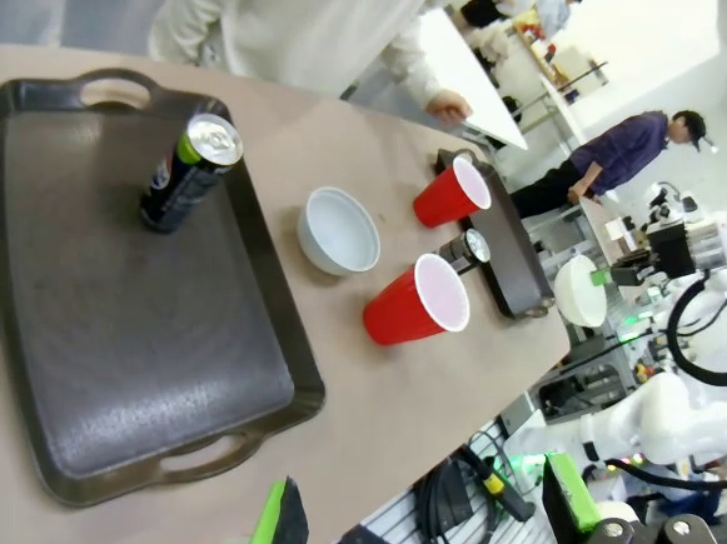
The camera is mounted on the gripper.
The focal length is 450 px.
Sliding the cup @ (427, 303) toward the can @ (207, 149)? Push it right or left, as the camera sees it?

Left

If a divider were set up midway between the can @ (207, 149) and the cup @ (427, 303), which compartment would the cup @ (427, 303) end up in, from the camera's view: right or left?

Right

